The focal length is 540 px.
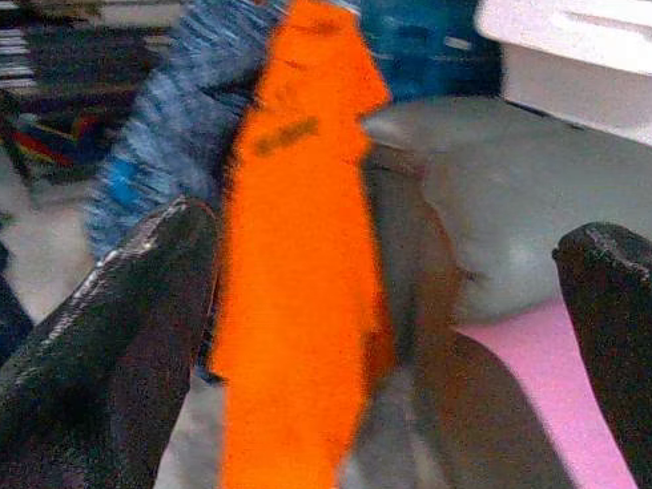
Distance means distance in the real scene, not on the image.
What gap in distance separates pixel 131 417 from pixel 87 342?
0.50 inches

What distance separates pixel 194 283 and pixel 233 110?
441 millimetres

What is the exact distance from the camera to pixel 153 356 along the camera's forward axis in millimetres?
73

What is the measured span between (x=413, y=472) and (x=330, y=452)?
0.976 feet

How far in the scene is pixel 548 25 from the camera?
688 mm

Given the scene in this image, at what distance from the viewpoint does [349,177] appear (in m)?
0.64

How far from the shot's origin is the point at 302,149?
0.54 metres

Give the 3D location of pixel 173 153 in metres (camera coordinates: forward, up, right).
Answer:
(0.471, 0.080, -0.134)

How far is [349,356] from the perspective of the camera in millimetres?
692

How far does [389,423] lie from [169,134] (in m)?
0.72

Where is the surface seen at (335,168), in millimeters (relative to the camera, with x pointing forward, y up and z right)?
(605, 87, 11)

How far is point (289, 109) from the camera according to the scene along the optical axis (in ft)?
1.67

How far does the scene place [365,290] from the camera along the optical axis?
71.8 cm

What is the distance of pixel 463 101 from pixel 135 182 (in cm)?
55.2

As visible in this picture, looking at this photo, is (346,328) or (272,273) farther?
(346,328)

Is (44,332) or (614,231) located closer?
(44,332)

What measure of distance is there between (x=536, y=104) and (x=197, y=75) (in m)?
0.55

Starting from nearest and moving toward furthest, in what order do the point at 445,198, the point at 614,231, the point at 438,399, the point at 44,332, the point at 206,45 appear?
the point at 44,332 < the point at 614,231 < the point at 206,45 < the point at 445,198 < the point at 438,399

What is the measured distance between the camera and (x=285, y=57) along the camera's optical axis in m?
0.49

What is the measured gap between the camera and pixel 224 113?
0.49 meters

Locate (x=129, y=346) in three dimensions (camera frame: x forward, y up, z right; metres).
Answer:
(0.067, -0.012, -0.024)

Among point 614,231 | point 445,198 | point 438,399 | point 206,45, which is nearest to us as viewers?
point 614,231

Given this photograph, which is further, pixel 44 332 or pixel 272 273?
pixel 272 273
